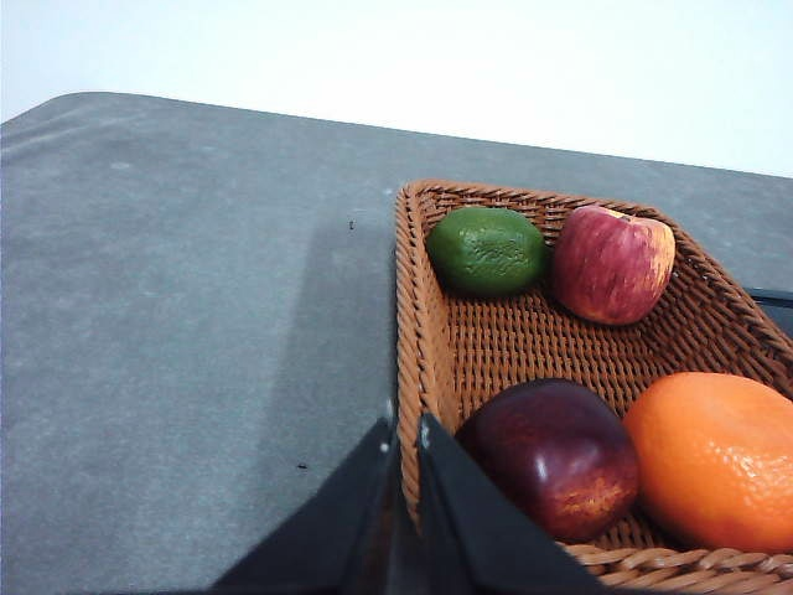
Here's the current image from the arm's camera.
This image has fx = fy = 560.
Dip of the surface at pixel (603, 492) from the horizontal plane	50°
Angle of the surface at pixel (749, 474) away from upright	51°
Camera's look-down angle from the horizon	33°
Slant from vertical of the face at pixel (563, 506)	30°
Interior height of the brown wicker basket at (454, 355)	55 millimeters
